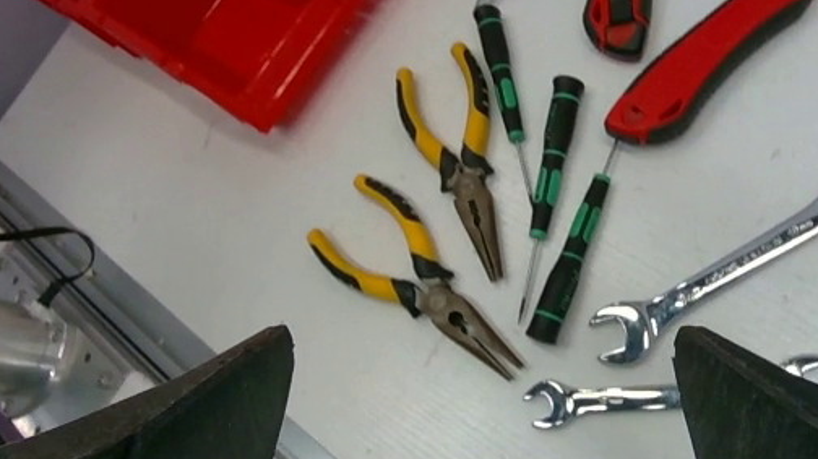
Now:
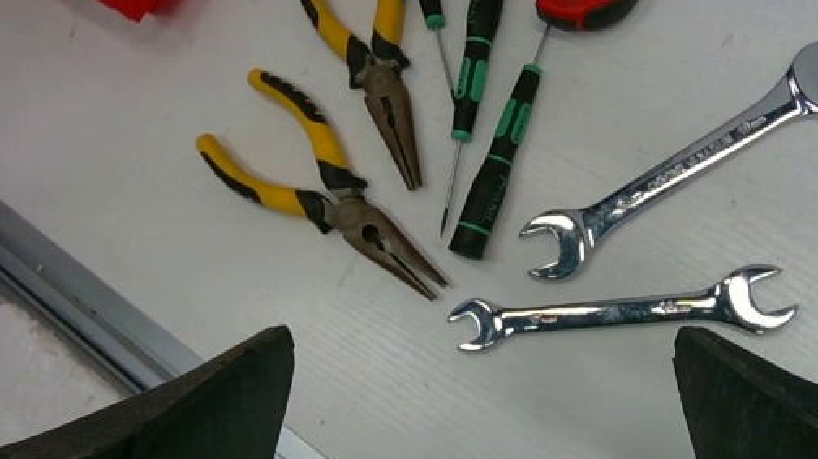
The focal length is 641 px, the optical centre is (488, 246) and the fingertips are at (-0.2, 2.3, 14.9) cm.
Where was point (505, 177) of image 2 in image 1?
[577, 272]
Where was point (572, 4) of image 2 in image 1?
[636, 123]
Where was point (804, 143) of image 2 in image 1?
out of view
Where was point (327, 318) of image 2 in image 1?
[414, 394]
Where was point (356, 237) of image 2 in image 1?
[443, 322]
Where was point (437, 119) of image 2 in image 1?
[517, 220]
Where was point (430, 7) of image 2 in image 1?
[512, 124]
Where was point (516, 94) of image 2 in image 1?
[588, 200]
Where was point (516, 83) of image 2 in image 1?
[588, 190]
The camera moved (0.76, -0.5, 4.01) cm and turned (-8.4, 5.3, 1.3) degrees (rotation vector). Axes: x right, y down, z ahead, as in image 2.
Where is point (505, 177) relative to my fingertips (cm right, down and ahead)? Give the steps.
In image 1: (577, 272)
Lens distortion: small
With the camera's turn undone = (577, 272) rotated by (8.4, -5.3, -1.3) degrees = (517, 177)
Shift in x = 517 - 505 = 12 px
Pixels from centre = 517 - 488 = 29 px
Depth = (focal length · move right - pixels from centre · move ahead) / shift = (641 · 0.76 - 29 · 4.01) / 12 = (487.16 - 116.29) / 12 = 370.87 / 12 = 30.9 cm
Right of the camera = (x - centre x) · depth / focal length = (505 - 488) · 30.9 / 641 = 0.8 cm
Down from the camera = (y - centre y) · depth / focal length = (177 - 246) · 30.9 / 641 = -3.3 cm
Offset = (right, down, depth) - fingertips = (0.8, -3.3, 30.9) - (-0.2, 2.3, 14.9) = (1.0, -5.6, 16.0) cm
Is that point where the fingertips would close? no
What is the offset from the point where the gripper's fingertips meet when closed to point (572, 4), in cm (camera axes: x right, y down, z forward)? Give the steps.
In image 1: (636, 123)
Lens distortion: small, but there's too little parallax to triangulate reliably
Depth ≈ 29.4 cm
Right of the camera = (x - centre x) · depth / focal length = (572 - 488) · 29.4 / 641 = 3.9 cm
Down from the camera = (y - centre y) · depth / focal length = (4 - 246) · 29.4 / 641 = -11.1 cm
Offset = (right, down, depth) - fingertips = (3.9, -11.1, 29.4) - (-0.2, 2.3, 14.9) = (4.1, -13.4, 14.5) cm
Is that point where the fingertips would close? no
